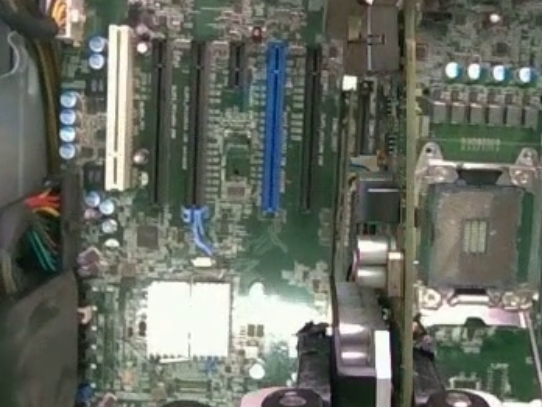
How far from the camera would you say the spot at 81,233 is? (in centimetres) Digits only.
34.4
How far apart are the processor socket at 477,236 and the spot at 447,307 in real space, point to point? (in centimetres) Digits only.
4.3
What's the distance to the processor socket at 477,236 from the camera position? (in centimetres) Digits only.
33.8
Which is farther away in this picture, the spot at 407,385 or the spot at 525,390?
spot at 525,390
I'm wondering how far the spot at 407,385 is from the spot at 94,290. (in centimetres) Digits only.
26.4
the depth at the spot at 197,120? (in centimetres) Digits only.
33.2
